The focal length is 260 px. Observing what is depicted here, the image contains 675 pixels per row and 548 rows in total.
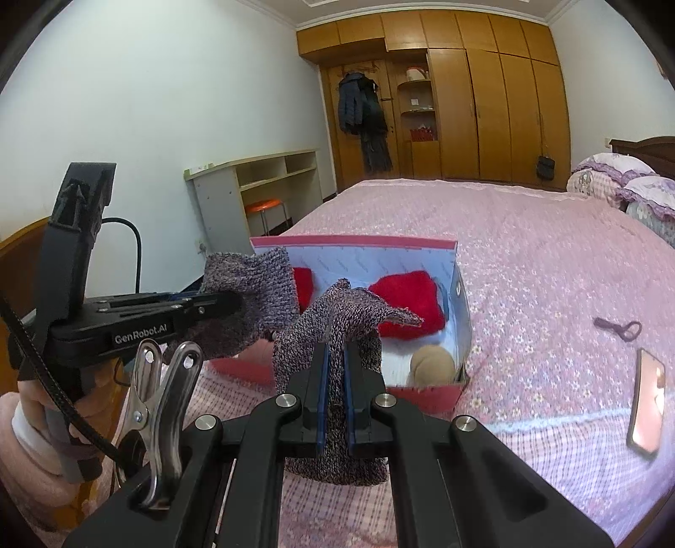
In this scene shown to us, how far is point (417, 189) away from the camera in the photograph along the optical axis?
1.04 metres

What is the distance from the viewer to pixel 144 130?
3.069 ft

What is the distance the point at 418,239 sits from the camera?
11.42 inches

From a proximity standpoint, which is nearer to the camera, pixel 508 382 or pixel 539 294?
pixel 508 382

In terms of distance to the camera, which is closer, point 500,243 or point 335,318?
point 335,318

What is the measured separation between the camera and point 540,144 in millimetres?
1796

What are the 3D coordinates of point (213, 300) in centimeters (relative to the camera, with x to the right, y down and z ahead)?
(-9.6, 1.2, 18.7)

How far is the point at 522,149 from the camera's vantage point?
6.311 feet

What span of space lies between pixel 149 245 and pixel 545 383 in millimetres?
1585

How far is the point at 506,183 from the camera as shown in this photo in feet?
7.18

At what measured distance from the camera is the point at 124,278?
3.305ft

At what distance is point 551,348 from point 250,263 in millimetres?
337

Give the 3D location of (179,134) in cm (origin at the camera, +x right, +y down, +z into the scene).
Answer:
(-95.1, -90.5, 116.1)

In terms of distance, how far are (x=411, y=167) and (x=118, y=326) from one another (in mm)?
3366

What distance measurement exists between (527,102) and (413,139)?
146.4 centimetres

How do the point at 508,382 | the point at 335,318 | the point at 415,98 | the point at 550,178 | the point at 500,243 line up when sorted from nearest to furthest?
the point at 335,318, the point at 508,382, the point at 500,243, the point at 550,178, the point at 415,98

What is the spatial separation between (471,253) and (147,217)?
1459 mm

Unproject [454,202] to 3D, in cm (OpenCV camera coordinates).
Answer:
(41.1, -29.3, 82.6)

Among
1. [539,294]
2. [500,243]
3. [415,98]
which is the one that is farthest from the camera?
[415,98]

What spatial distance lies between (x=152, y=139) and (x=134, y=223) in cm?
48.6

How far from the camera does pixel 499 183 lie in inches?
87.54

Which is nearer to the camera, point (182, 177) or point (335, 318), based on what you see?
point (335, 318)

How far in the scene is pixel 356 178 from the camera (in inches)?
133.50
